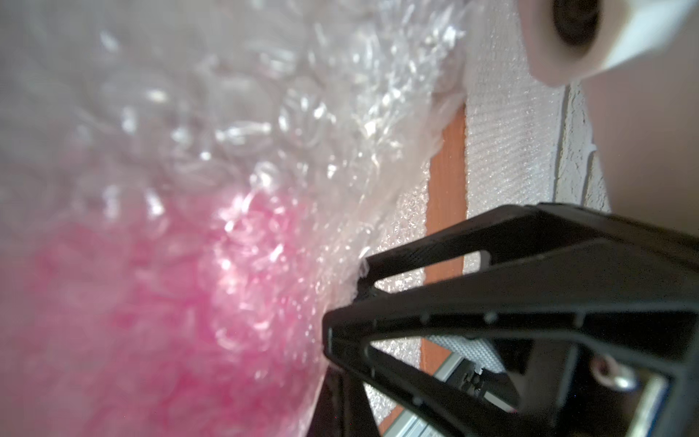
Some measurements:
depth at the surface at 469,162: 26.3 cm
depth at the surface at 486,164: 28.7 cm
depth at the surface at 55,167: 6.9 cm
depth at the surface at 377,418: 23.7 cm
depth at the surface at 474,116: 25.1 cm
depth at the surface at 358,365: 9.3 cm
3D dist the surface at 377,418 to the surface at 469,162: 26.0 cm
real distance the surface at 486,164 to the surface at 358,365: 27.6 cm
